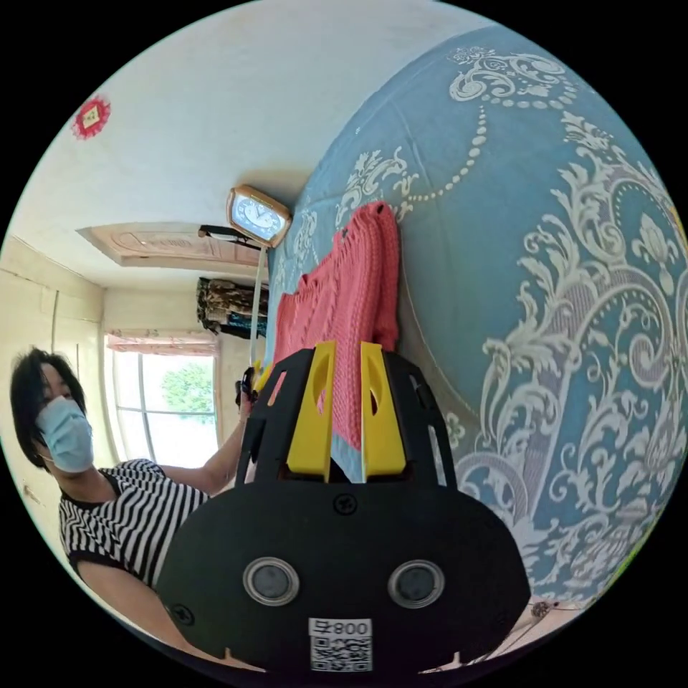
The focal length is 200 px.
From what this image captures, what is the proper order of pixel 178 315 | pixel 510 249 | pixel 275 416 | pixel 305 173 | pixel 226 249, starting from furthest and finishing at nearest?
1. pixel 178 315
2. pixel 226 249
3. pixel 305 173
4. pixel 510 249
5. pixel 275 416

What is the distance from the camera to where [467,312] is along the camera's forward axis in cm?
17.2

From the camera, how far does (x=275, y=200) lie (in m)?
0.80

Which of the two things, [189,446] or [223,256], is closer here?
[223,256]

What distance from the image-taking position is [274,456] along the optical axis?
0.06m

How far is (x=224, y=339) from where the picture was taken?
2.75 m

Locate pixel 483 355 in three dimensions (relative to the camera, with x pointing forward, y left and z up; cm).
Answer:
(15.7, -12.4, -0.6)

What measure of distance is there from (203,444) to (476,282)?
13.798 feet

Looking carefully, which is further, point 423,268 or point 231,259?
point 231,259

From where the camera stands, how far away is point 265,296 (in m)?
2.21

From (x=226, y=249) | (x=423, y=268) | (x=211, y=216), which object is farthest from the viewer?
(x=226, y=249)

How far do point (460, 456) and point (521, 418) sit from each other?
0.07 m

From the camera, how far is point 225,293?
2001 mm

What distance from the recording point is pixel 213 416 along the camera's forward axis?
114.28 inches

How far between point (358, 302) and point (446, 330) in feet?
0.35

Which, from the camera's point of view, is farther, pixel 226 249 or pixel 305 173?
pixel 226 249

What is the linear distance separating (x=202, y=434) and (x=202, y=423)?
0.22 meters

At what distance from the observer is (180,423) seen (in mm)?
2625

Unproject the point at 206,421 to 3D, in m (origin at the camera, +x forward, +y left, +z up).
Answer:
(2.855, 2.435, -1.253)

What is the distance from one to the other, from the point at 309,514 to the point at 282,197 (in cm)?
112.5

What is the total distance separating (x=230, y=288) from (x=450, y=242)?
2.43 metres

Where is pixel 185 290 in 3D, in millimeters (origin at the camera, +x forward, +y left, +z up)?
(2362, 2431, 887)

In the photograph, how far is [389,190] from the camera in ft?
0.89
